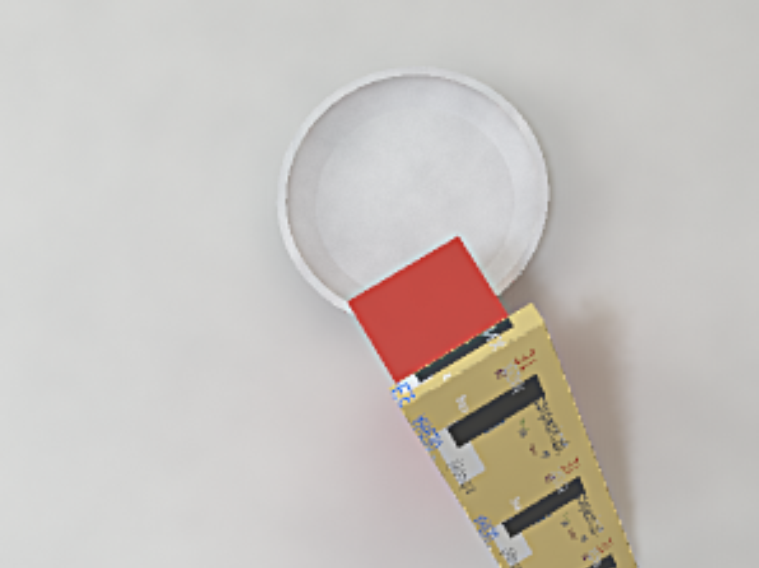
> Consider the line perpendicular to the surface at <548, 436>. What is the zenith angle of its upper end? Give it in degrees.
70°
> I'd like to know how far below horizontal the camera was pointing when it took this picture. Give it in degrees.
74°
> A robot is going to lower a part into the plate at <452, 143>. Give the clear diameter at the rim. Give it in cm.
14 cm
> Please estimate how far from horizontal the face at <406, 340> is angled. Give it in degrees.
0°
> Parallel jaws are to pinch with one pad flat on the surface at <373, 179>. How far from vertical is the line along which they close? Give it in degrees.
0°
